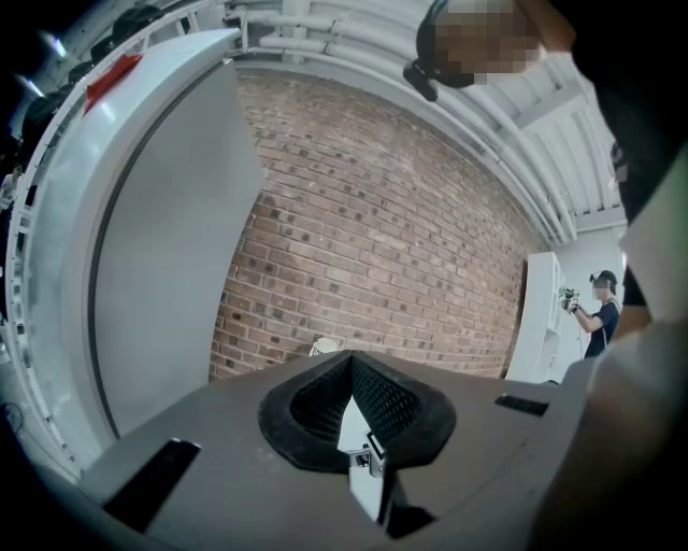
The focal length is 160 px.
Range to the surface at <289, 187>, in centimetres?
Roughly 65.5 centimetres.
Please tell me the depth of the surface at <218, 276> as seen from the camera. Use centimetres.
I'd estimate 46.5 centimetres.
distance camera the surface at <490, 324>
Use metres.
0.919 metres.
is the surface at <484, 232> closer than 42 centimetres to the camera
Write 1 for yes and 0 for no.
0
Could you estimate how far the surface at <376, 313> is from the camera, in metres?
0.723 metres, roughly.
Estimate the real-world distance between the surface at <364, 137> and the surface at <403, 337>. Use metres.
roughly 1.096 metres
